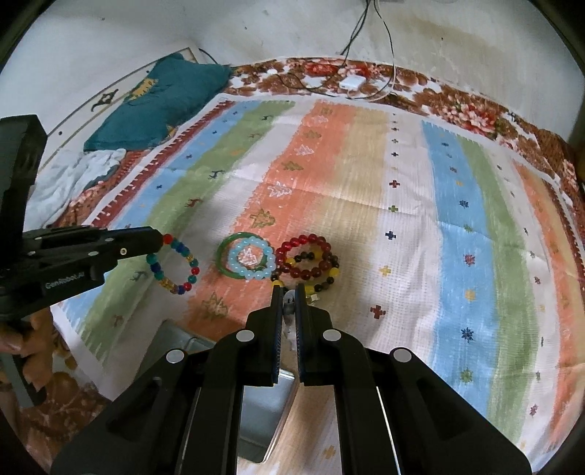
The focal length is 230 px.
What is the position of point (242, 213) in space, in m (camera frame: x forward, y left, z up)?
(0.354, 0.079, 0.042)

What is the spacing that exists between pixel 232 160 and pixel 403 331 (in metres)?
0.434

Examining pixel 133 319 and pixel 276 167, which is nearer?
pixel 133 319

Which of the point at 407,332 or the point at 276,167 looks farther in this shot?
the point at 276,167

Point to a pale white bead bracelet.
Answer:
(289,310)

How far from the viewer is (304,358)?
69 millimetres

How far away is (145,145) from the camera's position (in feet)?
1.760

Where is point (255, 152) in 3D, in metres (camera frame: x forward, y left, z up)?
(0.455, 0.078, 0.188)

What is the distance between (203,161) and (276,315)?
46.4cm

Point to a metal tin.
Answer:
(263, 409)

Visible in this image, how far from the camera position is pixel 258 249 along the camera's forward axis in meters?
0.310

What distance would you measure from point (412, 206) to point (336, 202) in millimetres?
129

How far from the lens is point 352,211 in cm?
33.7

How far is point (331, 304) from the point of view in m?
0.255

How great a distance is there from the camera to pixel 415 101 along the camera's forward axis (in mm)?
571

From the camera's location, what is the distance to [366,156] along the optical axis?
1.381ft

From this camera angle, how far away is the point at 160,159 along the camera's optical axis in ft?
1.630

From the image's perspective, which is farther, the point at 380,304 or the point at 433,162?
the point at 433,162

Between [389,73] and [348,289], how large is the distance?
2.866ft
